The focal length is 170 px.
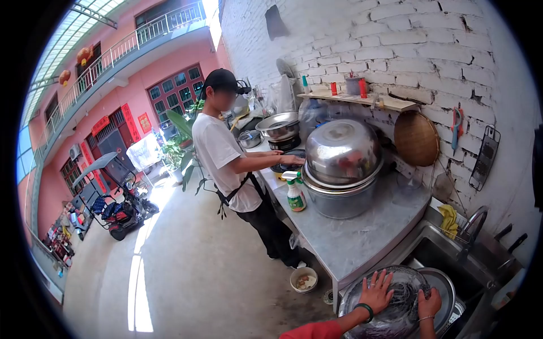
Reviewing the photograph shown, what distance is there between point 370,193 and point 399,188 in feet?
0.52

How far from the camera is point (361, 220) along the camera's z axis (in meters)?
0.64

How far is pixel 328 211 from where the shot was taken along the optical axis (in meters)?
0.72

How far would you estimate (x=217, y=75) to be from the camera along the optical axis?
813 mm

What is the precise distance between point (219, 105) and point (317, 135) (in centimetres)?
57.5

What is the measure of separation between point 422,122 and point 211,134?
3.077 ft

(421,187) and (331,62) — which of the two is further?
(331,62)

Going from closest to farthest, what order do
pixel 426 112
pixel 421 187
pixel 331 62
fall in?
pixel 426 112 < pixel 421 187 < pixel 331 62

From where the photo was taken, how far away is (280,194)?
91.3 cm

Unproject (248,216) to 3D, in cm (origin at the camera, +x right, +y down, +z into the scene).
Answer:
(-22.0, 30.8, 108.6)

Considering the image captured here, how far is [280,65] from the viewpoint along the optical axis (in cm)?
147.0

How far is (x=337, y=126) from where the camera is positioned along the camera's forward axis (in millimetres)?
659

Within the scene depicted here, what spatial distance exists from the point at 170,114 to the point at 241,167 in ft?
4.34

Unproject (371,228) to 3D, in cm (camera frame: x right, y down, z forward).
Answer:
(35.3, 23.6, 59.4)

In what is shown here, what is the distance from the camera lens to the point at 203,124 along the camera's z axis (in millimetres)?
780

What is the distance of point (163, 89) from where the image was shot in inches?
225.31

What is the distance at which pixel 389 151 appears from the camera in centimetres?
78.8

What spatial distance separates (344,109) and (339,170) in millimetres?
439

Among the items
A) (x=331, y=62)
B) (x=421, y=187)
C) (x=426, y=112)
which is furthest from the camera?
(x=331, y=62)

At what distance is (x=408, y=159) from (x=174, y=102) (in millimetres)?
8424

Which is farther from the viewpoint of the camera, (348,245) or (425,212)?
(425,212)

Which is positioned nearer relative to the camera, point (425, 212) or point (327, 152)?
point (327, 152)

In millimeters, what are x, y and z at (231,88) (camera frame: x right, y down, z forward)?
(-286, -452, 877)
